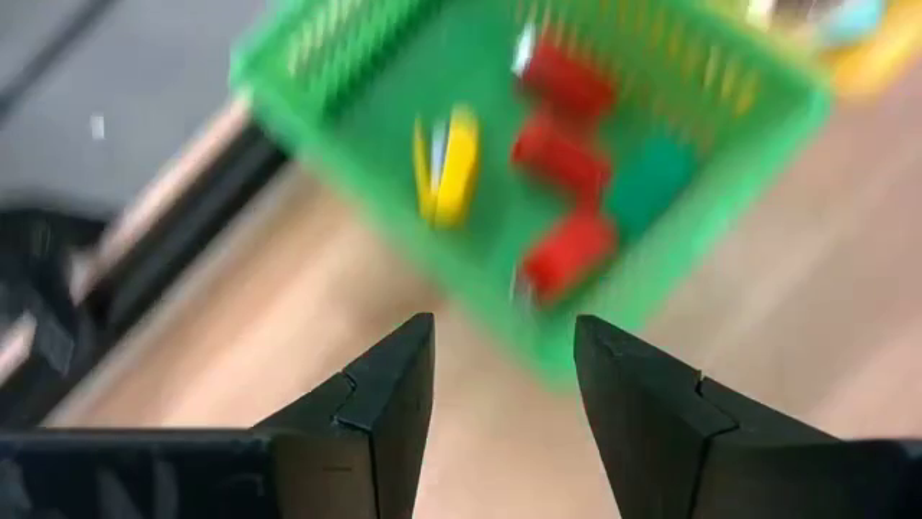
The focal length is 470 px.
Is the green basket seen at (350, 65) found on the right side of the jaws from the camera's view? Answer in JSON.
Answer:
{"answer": false}
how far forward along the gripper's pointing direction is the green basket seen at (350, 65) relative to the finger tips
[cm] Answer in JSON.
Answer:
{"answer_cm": 10.4}
